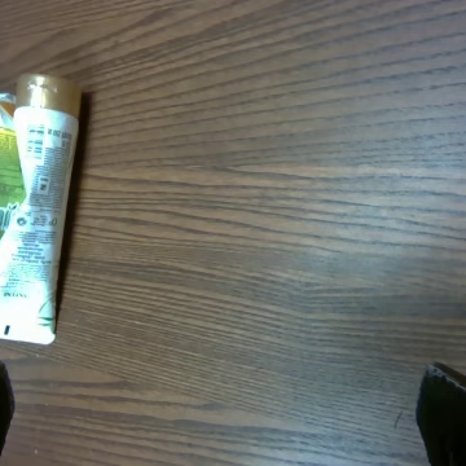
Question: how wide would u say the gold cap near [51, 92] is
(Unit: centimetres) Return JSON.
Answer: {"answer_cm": 2.4}

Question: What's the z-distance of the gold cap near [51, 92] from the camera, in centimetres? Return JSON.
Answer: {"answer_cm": 31.0}

